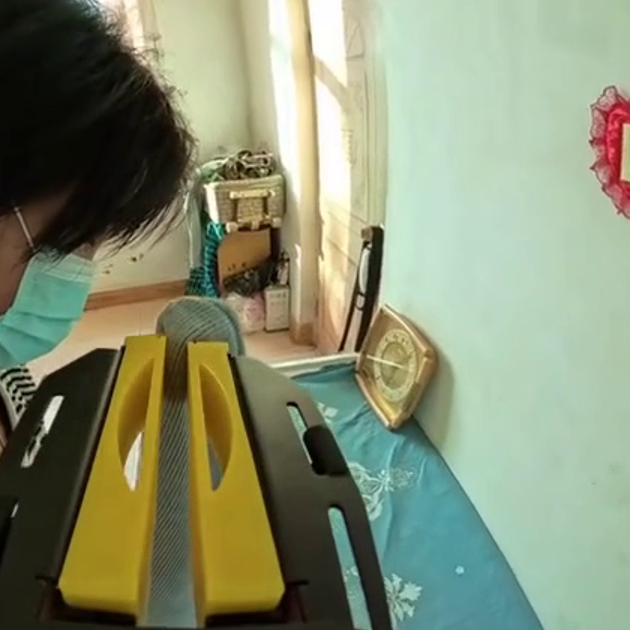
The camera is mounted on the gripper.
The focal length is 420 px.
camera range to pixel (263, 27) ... 299.1 cm
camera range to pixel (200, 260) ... 374.4 cm
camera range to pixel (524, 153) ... 120.9 cm
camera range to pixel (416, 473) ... 177.1 cm
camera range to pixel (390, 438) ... 193.5 cm
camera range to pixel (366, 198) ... 239.0 cm
